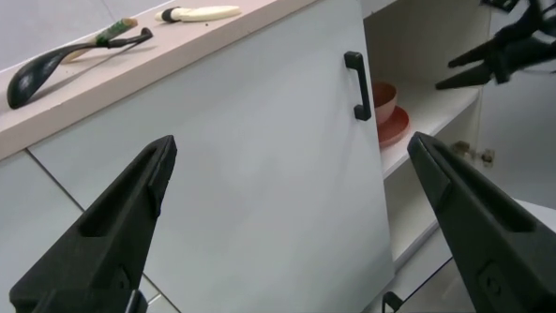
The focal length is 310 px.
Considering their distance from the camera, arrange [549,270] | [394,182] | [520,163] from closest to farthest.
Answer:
1. [549,270]
2. [520,163]
3. [394,182]

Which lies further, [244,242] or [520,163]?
[520,163]

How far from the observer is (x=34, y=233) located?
266 mm

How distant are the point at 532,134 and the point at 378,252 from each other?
44.4 centimetres

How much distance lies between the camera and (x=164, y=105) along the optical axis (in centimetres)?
29.2

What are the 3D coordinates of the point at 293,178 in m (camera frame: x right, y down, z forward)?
(0.022, 0.030, 0.425)

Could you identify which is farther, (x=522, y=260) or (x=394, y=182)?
(x=394, y=182)

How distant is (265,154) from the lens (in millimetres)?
383

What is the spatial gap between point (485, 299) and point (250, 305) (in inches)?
16.62

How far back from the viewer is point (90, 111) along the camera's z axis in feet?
0.83

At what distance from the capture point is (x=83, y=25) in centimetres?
73.4

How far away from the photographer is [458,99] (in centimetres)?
72.0

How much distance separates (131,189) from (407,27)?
839mm

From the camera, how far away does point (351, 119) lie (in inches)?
18.07

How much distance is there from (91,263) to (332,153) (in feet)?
1.33

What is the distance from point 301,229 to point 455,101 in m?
0.51

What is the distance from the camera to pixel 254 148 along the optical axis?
14.61 inches

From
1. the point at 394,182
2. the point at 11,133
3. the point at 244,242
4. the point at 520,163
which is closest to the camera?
the point at 11,133

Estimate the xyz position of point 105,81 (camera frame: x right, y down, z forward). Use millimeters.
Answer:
(-141, -62, 252)

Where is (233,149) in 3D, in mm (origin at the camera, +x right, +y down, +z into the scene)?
(-50, -8, 354)

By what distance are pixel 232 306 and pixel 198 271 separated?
9.7 cm

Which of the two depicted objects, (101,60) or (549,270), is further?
(101,60)

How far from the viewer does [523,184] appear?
2.546 ft
